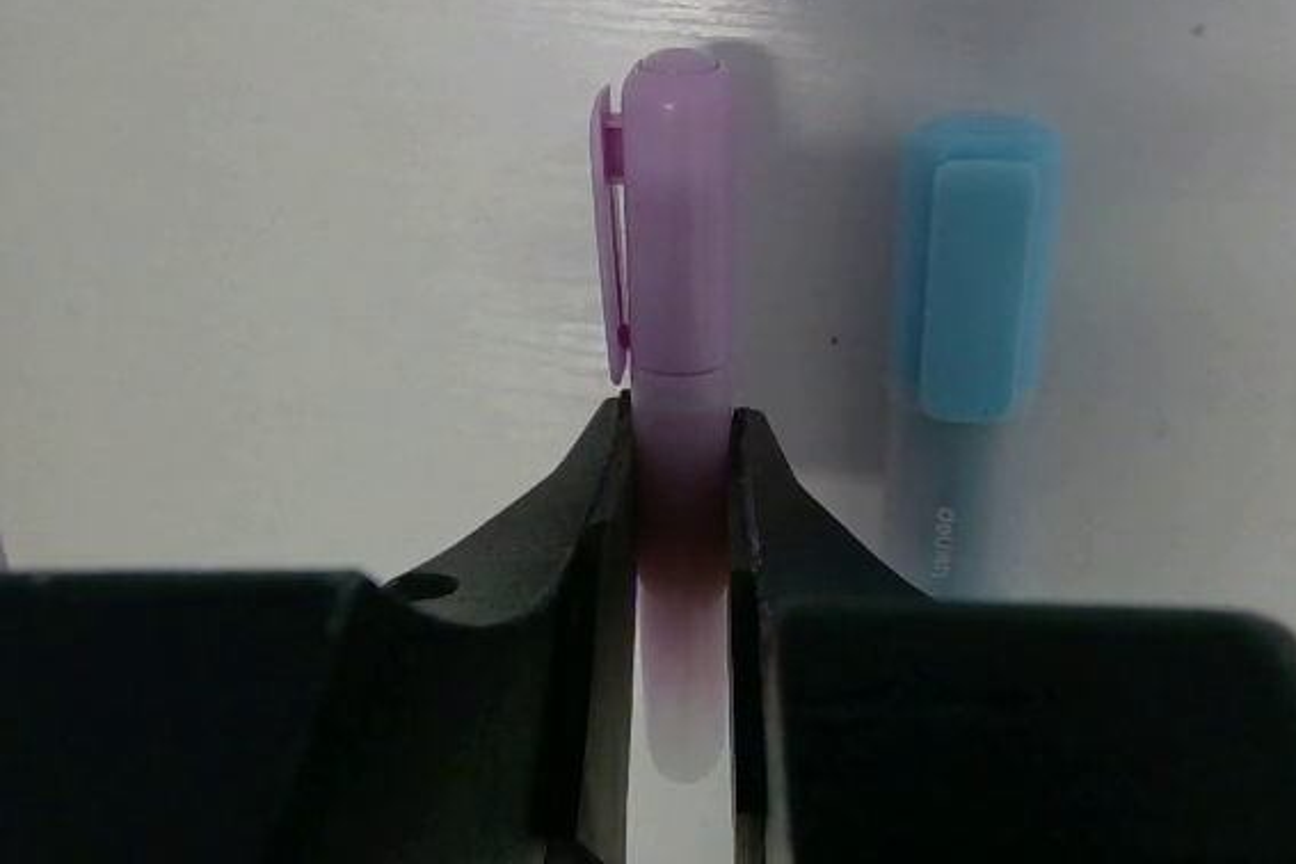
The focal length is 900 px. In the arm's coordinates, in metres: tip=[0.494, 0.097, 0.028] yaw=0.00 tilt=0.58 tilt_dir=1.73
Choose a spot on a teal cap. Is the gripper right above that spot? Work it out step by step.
Teal cap: pixel (984, 177)
Spot straight below the gripper: (692, 427)
Gap right in the picture: about 0.043 m
Gap up in the picture: about 0.043 m
Picture right, in the arm's axes = (cos(yaw), sin(yaw)) = (cos(0.00), sin(0.00)) = (1.000, 0.000)
Picture up, in the arm's axes = (-sin(yaw), cos(yaw)) = (0.000, 1.000)
Move = gap right * picture right + gap up * picture up = 0.043 * (1.000, 0.000) + 0.043 * (0.000, 1.000) = (0.043, 0.043) m
Goal = tip + move = (0.494, 0.097) + (0.043, 0.043) = (0.537, 0.140) m
Length of the move = sqrt(0.043^2 + 0.043^2) = 0.061 m
Lined up (within 0.02 m)? 0.061 >= 0.02, so no
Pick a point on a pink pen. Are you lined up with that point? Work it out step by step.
Pink pen: pixel (664, 149)
Spot straight below the gripper: (692, 427)
Gap right in the picture: about 0.000 m
Gap up in the picture: about 0.048 m
Picture right, in the arm's axes = (cos(yaw), sin(yaw)) = (cos(0.00), sin(0.00)) = (1.000, 0.000)
Picture up, in the arm's axes = (-sin(yaw), cos(yaw)) = (0.000, 1.000)
Move = gap right * picture right + gap up * picture up = 0.000 * (1.000, 0.000) + 0.048 * (0.000, 1.000) = (0.000, 0.048) m
Goal = tip + move = (0.494, 0.097) + (0.000, 0.048) = (0.494, 0.145) m
Length of the move = sqrt(0.000^2 + 0.048^2) = 0.048 m
Lined up (within 0.02 m)? 0.048 >= 0.02, so no
